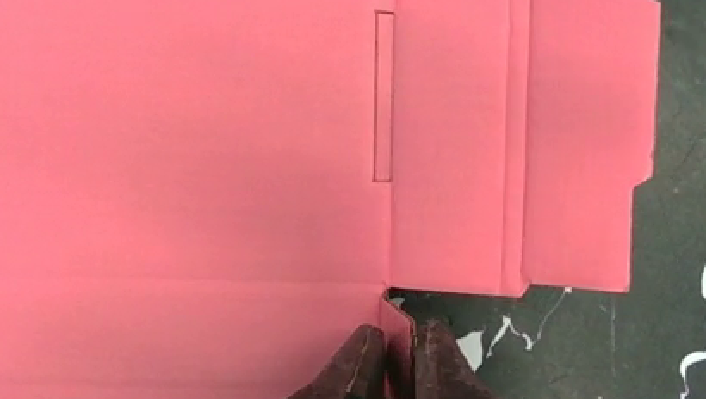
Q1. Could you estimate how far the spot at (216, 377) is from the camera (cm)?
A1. 17.9

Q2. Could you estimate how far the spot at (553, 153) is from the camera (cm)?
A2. 16.3

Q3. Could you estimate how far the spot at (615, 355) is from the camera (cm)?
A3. 17.4

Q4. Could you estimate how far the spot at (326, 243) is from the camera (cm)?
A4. 17.4

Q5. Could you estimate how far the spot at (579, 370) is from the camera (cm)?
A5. 17.5

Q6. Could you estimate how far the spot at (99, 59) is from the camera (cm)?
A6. 17.4

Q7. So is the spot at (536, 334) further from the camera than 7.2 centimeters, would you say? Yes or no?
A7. Yes.

